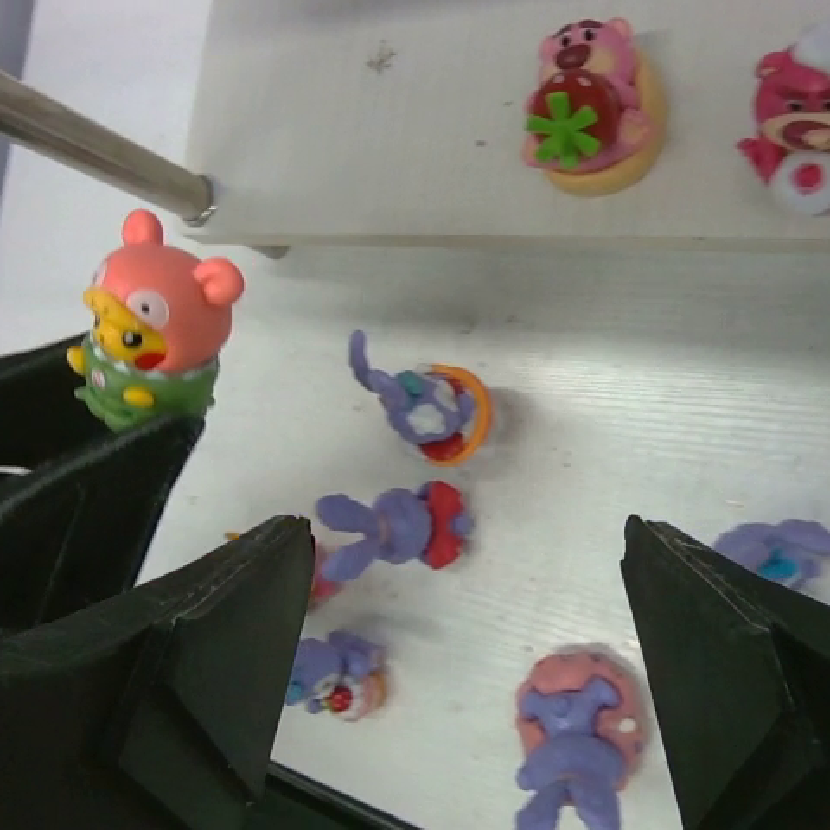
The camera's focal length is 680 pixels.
Would you be wrong to say the round pink toy at (580, 721) is in neither the centre nor the left of the picture?
Answer:
No.
If the round pink toy at (580, 721) is ranked as more distant from the camera than the pink bear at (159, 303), is that ranking wrong or correct?
Answer:
Correct.
To get the round pink toy at (580, 721) sharp after focusing on the pink bear, would the focus have to move closer in?
Answer:
No.
If a crop box centered on the pink bear were slid until it was centered on the round pink toy at (580, 721), would it slide left or right?
Answer:
Right.
Which way should the pink bear be pushed to move it toward the middle of the photo, right or left?
Answer:
Right.
Suppose the photo is turned upside down. Does the cake-like toy at (595, 139) end up nearer the bottom than the pink bear?
Answer:
Yes.
